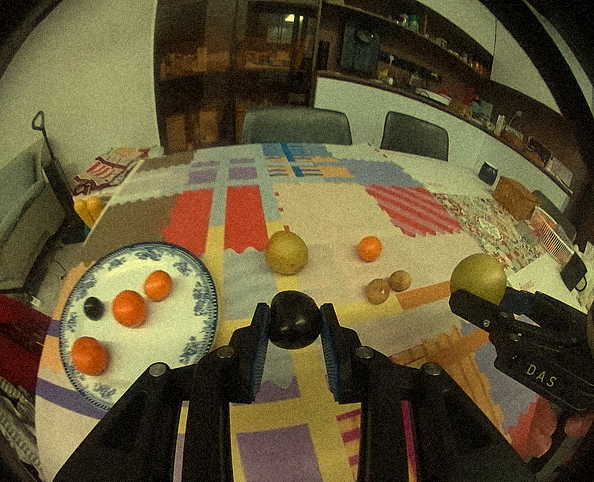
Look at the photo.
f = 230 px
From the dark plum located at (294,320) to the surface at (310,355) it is 117 millimeters.
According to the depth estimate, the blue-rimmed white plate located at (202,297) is 219 millimeters from the camera.
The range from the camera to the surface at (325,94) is 929 millimeters.
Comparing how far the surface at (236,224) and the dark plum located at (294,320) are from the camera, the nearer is the dark plum located at (294,320).
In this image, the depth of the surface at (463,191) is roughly 550 millimeters.
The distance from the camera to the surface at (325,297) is 248 millimeters.
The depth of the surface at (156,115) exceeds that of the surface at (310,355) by 676 millimeters.
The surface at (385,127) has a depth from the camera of 810 millimeters.
